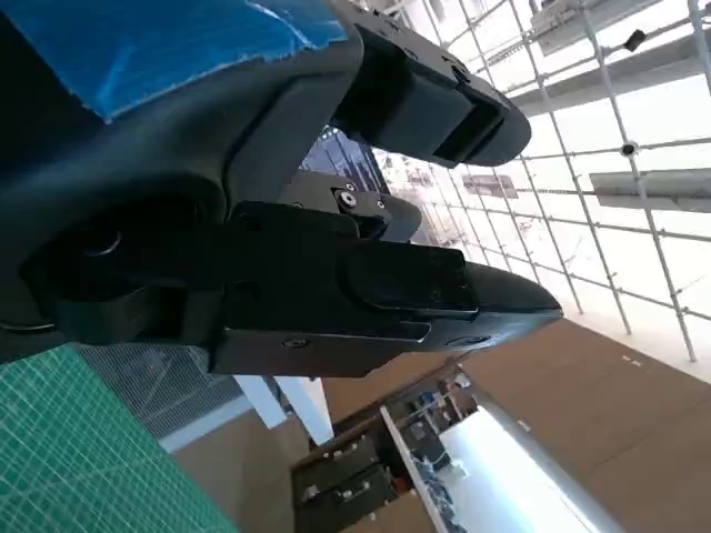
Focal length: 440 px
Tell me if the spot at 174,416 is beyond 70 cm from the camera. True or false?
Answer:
True
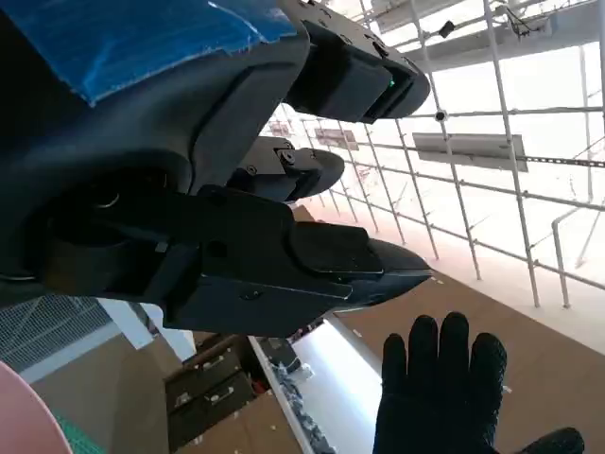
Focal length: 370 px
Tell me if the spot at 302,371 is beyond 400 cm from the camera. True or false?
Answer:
False
